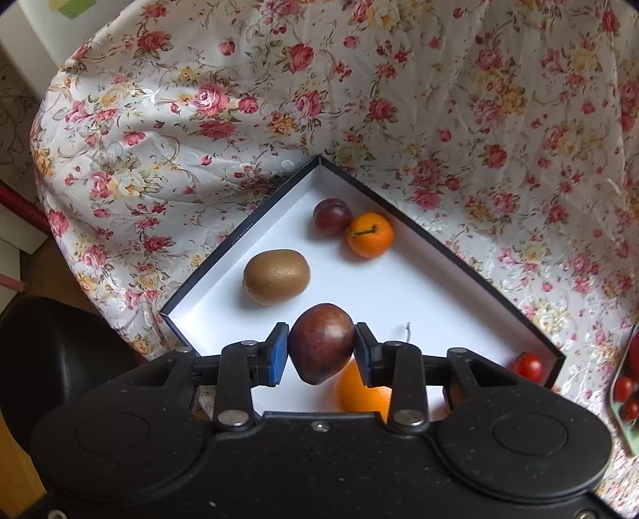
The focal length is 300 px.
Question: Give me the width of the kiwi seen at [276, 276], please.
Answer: 0.056 m.

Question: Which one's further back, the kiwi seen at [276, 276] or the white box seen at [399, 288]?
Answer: The white box.

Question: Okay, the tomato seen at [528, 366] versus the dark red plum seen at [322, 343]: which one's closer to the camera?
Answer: The dark red plum.

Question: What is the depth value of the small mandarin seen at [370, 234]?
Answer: 0.258 m.

